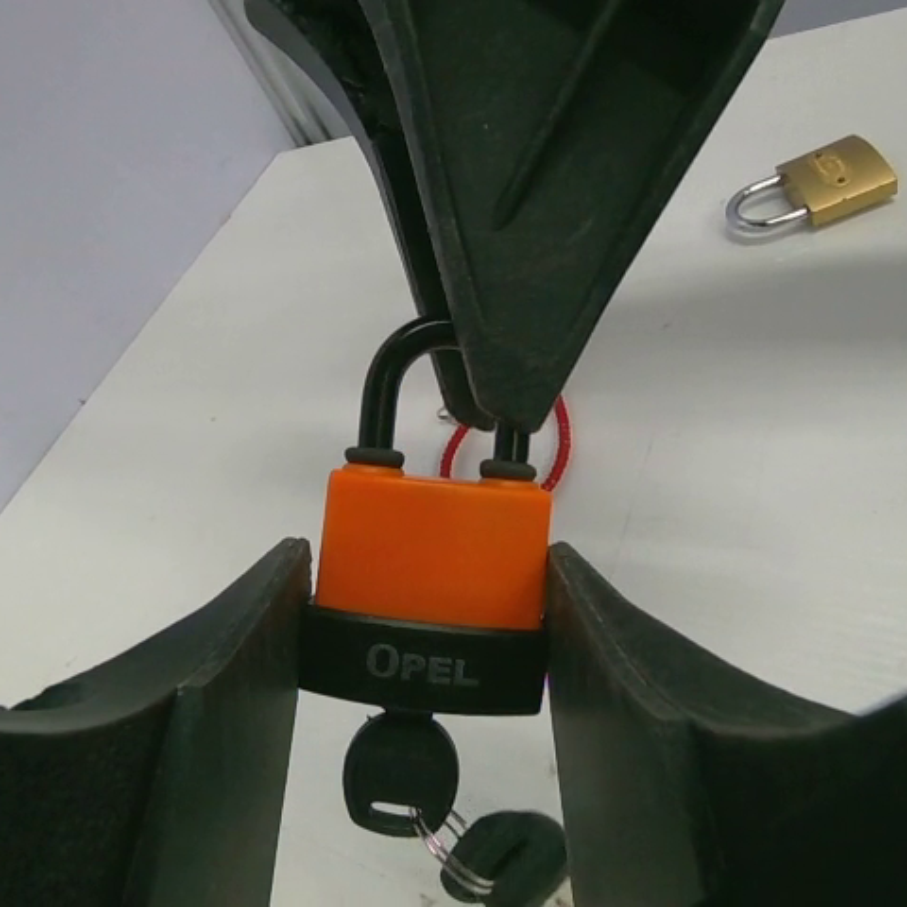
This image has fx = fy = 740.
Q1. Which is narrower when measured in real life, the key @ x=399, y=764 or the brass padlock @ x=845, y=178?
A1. the key

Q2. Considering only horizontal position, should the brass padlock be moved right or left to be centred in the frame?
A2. left

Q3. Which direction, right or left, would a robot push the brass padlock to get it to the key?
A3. left

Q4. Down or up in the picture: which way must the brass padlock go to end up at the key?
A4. down

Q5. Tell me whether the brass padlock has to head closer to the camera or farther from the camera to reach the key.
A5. closer

